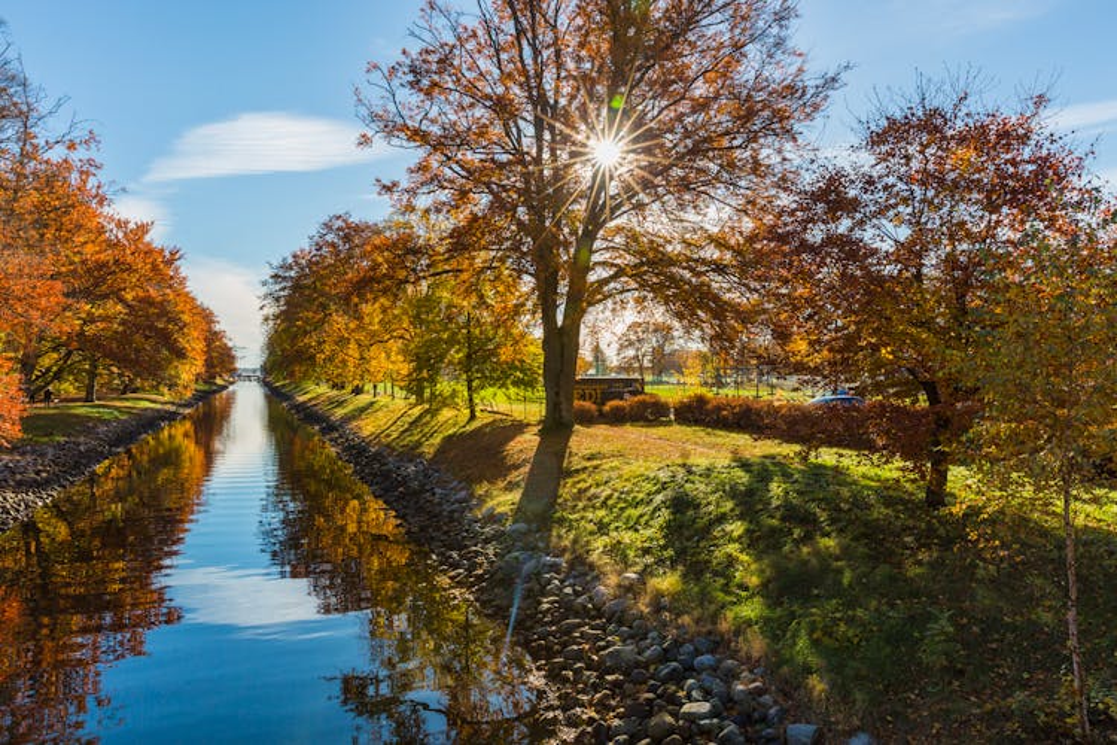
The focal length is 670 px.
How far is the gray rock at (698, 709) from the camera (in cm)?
723.4
